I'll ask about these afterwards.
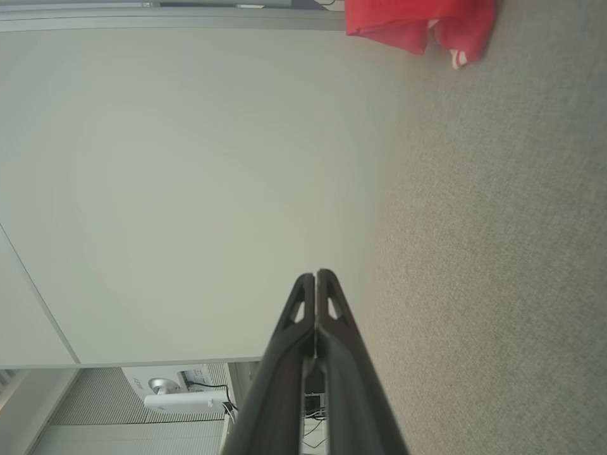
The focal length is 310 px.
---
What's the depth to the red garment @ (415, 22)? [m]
The picture puts the red garment @ (415, 22) at a depth of 0.220 m.
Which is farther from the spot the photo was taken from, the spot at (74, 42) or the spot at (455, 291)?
Of the spot at (74, 42) and the spot at (455, 291), the camera is farther from the spot at (74, 42).
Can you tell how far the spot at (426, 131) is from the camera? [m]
The spot at (426, 131) appears at a camera distance of 0.289 m.
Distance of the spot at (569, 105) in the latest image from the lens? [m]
The distance from the camera to the spot at (569, 105) in the latest image is 0.141 m.
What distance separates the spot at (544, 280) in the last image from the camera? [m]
In camera coordinates, the spot at (544, 280) in the last image has a depth of 0.153 m.
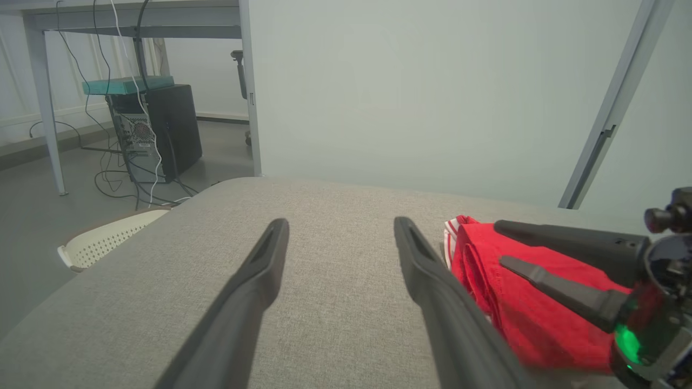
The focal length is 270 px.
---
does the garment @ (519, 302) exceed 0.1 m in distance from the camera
yes
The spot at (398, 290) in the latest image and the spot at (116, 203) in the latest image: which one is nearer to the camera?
Checking the spot at (398, 290) in the latest image against the spot at (116, 203) in the latest image, the one with less depth is the spot at (398, 290) in the latest image.
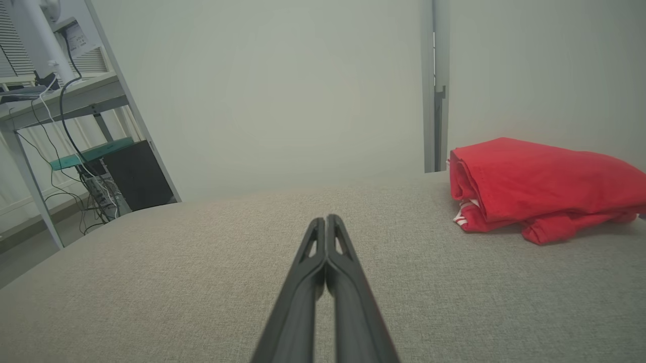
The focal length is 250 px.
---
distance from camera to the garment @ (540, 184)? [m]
The garment @ (540, 184) appears at a camera distance of 0.282 m.
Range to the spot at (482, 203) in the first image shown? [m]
The camera sees the spot at (482, 203) in the first image shown at a depth of 0.203 m.
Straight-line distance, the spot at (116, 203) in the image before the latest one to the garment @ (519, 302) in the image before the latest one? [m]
The garment @ (519, 302) in the image before the latest one lies at a distance from the spot at (116, 203) in the image before the latest one of about 1.732 m.
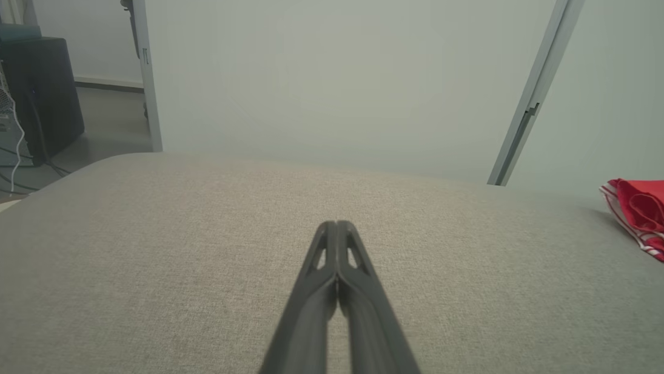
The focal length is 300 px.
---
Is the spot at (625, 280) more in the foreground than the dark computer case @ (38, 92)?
yes
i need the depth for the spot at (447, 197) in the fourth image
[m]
The spot at (447, 197) in the fourth image appears at a camera distance of 0.465 m.
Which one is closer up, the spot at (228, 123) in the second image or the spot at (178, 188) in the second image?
Between the spot at (178, 188) in the second image and the spot at (228, 123) in the second image, the nearer to the camera turns out to be the spot at (178, 188) in the second image.
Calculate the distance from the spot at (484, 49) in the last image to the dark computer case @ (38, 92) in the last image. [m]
The dark computer case @ (38, 92) in the last image lies at a distance from the spot at (484, 49) in the last image of about 1.599 m.
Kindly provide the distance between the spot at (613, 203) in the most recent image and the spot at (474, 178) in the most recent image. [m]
A straight line from the spot at (613, 203) in the most recent image to the spot at (474, 178) in the most recent image would be 0.418 m long.
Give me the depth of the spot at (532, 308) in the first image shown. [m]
Along the camera's viewing axis, the spot at (532, 308) in the first image shown is 0.159 m out.
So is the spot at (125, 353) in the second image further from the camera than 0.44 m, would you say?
no
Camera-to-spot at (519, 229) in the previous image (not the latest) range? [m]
Relative to the camera, the spot at (519, 229) in the previous image (not the latest) sits at a depth of 0.298 m.
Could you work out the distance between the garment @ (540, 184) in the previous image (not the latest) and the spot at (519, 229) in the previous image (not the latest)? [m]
The garment @ (540, 184) in the previous image (not the latest) and the spot at (519, 229) in the previous image (not the latest) are 0.058 m apart.
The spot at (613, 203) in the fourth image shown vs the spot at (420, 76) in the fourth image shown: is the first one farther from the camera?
no
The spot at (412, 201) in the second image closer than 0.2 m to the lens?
no
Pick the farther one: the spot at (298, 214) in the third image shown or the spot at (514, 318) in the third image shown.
In terms of distance to the camera, between the spot at (298, 214) in the third image shown and the spot at (514, 318) in the third image shown the larger belongs to the spot at (298, 214) in the third image shown.
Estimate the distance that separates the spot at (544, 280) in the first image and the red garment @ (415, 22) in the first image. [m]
The spot at (544, 280) in the first image and the red garment @ (415, 22) in the first image sit about 0.187 m from each other.
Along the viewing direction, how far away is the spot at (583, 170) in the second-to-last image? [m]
From where the picture was taken, the spot at (583, 170) in the second-to-last image is about 0.276 m away.
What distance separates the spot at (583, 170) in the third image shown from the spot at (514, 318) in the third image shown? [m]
The Euclidean distance from the spot at (583, 170) in the third image shown to the spot at (514, 318) in the third image shown measures 0.204 m.
